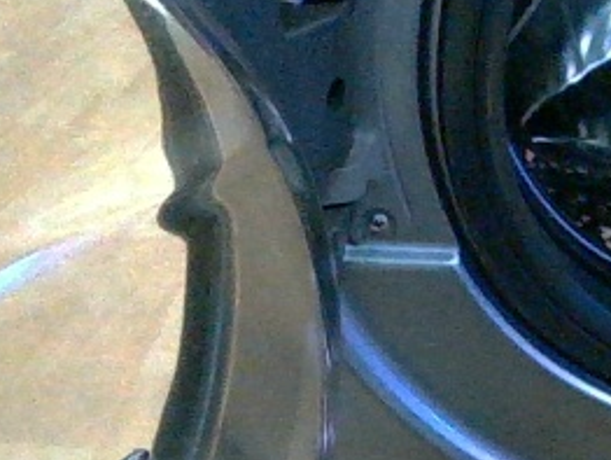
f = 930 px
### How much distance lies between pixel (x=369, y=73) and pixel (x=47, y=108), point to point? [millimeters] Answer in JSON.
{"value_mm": 198}

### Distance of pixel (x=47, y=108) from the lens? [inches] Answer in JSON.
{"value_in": 8.2}

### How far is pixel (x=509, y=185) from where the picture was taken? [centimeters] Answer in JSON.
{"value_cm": 41.5}

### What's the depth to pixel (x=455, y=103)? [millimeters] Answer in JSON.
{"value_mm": 394}

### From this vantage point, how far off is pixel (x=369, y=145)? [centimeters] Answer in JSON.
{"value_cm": 40.1}

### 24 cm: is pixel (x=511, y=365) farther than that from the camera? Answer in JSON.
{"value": true}

